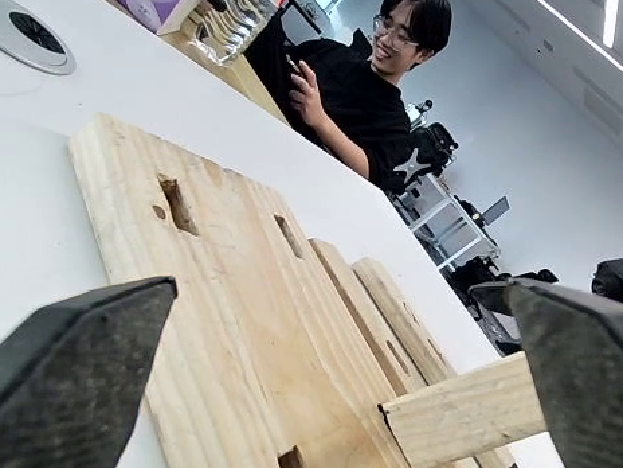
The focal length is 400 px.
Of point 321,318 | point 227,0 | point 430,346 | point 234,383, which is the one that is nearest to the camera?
point 234,383

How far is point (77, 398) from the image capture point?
63 mm

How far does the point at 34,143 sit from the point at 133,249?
0.260 ft

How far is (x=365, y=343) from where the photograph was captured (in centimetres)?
25.0

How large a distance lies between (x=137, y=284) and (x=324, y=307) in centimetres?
16.6

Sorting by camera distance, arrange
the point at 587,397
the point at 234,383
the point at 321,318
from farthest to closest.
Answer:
the point at 321,318, the point at 234,383, the point at 587,397

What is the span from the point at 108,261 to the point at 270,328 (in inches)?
2.86

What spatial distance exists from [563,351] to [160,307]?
81 mm

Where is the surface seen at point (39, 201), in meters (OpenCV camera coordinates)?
(-0.110, -0.013, 0.170)

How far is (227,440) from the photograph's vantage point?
0.128m

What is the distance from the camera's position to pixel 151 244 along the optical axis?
16.2cm

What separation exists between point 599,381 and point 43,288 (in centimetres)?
16.2

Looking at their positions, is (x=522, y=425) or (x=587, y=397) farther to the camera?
(x=522, y=425)

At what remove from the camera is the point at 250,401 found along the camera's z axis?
14.5 centimetres

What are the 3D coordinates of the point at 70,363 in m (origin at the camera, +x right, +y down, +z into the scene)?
(-0.036, 0.019, 0.062)

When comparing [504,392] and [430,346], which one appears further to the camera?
[430,346]

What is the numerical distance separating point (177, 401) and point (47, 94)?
18.0 centimetres

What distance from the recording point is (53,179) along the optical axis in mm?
184

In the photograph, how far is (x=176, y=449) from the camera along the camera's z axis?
128 millimetres

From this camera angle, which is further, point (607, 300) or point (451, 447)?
point (451, 447)

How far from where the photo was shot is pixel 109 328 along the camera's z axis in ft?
0.235

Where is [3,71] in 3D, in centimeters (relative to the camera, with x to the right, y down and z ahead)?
(-14.9, -7.8, 20.6)

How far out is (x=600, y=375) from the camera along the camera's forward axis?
6.0cm
